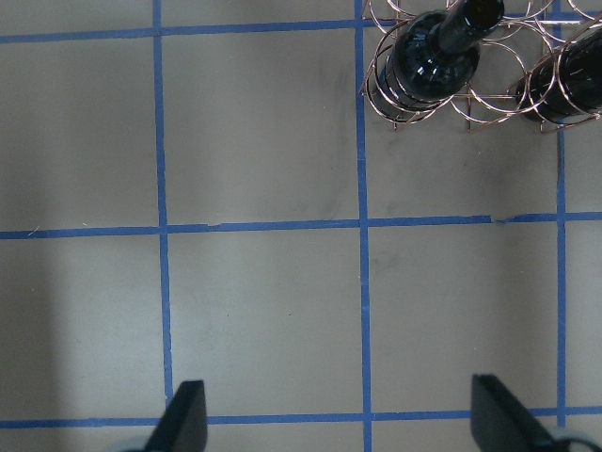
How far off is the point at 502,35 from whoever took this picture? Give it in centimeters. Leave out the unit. 52
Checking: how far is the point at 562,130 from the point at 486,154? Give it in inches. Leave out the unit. 4
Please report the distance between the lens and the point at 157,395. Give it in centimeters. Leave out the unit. 54
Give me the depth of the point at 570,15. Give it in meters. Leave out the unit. 0.52
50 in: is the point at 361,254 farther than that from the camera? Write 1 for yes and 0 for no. 0
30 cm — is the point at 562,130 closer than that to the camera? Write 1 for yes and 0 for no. 0
